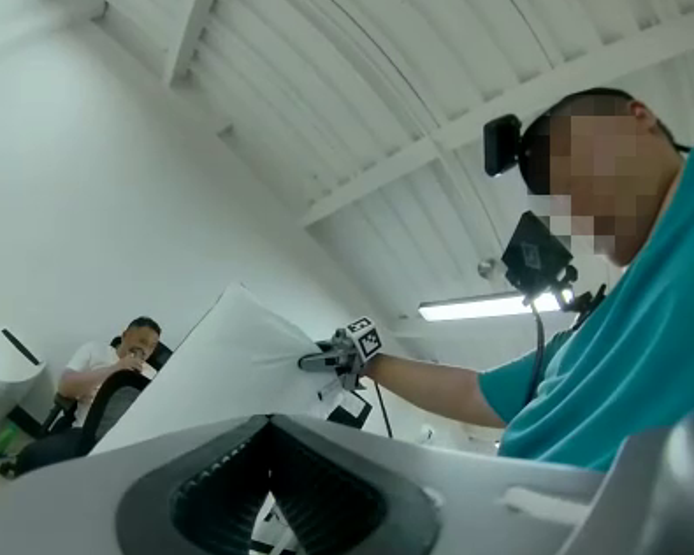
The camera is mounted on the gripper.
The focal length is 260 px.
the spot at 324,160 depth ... 6.6 ft.
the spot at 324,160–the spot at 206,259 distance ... 3.9 ft.
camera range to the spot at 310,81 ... 5.2 ft.
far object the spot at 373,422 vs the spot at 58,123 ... The spot at 373,422.
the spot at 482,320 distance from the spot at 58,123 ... 12.7 ft.
